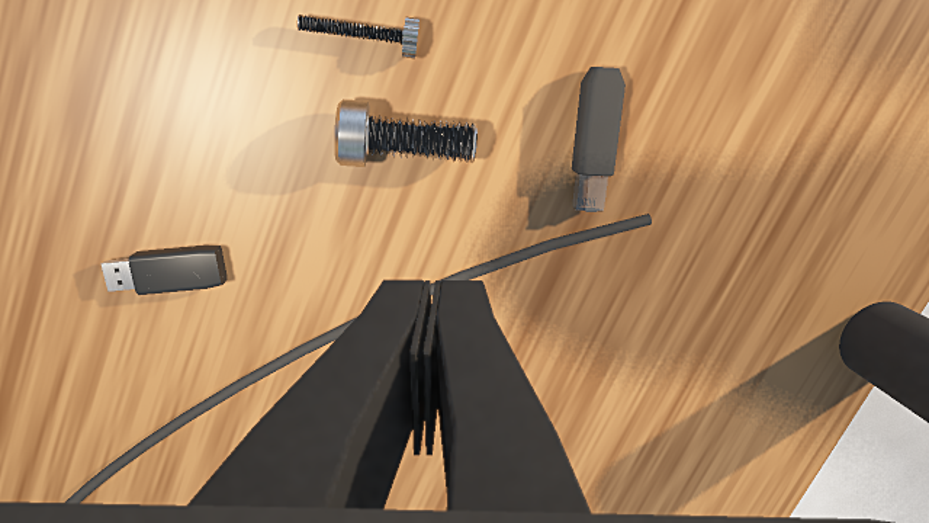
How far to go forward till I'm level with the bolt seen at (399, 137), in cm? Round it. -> 12 centimeters along the approach axis.
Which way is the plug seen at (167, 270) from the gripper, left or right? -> Pretty sure it's left.
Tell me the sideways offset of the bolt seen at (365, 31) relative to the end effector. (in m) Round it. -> From here, 0.03 meters left.
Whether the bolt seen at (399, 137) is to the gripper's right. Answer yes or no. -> no
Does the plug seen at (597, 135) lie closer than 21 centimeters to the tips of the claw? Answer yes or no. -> yes
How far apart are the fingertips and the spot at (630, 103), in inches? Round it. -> About 6 inches straight-line.
